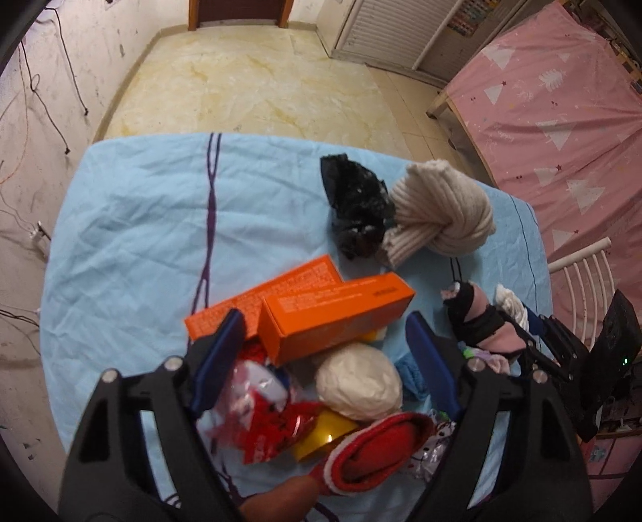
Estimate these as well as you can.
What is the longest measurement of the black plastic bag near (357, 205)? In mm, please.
61 mm or so.
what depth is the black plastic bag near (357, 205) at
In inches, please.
Maybe 5.6 in.
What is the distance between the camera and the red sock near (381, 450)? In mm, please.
83 mm.
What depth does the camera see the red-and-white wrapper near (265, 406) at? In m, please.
The red-and-white wrapper near (265, 406) sits about 0.088 m away.
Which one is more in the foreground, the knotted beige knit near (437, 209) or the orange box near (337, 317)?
The orange box, by the look of it.
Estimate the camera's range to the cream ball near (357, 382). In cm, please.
It's about 10.4 cm away.
